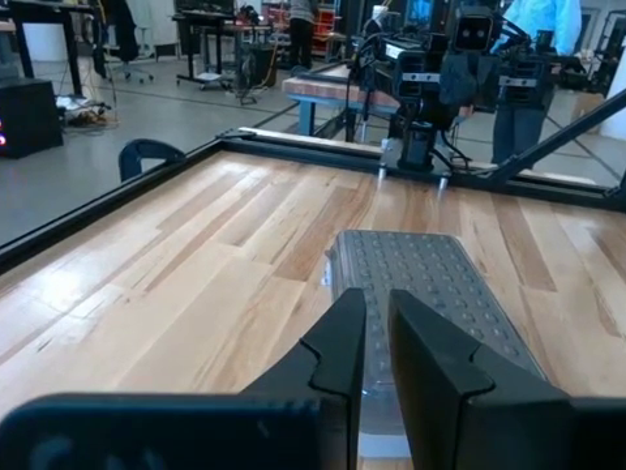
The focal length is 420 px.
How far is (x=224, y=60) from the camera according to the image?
4683mm

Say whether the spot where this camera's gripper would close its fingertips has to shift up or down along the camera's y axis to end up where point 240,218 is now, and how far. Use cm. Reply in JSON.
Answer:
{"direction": "up", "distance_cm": 4.1}

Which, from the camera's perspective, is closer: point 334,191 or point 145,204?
point 145,204

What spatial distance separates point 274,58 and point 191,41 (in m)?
0.910

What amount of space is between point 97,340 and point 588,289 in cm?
48.5

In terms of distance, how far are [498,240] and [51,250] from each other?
1.723 ft

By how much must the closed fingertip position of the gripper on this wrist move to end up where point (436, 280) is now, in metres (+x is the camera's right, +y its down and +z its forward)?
(0.078, 0.015, 0.214)

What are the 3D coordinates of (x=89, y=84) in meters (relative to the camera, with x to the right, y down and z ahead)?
(-2.071, -1.400, 4.069)

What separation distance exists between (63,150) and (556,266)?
347.4 cm

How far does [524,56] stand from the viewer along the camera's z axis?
1.715 feet

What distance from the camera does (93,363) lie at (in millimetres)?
329

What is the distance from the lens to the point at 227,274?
442mm

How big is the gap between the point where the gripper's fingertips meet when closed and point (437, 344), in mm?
35

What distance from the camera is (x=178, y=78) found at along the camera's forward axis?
15.950ft

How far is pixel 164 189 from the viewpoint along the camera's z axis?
0.633 meters

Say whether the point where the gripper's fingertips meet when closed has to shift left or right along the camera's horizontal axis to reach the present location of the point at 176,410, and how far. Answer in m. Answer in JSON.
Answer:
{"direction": "left", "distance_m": 0.029}

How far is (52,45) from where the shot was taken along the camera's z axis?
12.219ft

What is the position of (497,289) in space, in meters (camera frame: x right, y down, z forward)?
(0.196, 0.057, 0.433)

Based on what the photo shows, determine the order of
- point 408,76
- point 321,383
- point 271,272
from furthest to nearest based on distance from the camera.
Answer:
point 408,76 → point 271,272 → point 321,383

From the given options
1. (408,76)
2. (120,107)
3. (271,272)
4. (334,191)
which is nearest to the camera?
(271,272)

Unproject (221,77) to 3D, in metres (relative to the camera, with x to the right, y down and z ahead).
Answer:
(-0.955, -1.646, 4.509)

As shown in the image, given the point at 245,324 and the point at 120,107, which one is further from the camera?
the point at 120,107

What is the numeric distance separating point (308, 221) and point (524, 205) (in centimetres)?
36.2

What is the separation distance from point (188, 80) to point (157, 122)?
1.740 metres

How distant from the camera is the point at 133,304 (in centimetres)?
39.3

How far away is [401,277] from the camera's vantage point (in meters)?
0.325

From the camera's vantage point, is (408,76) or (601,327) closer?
(601,327)
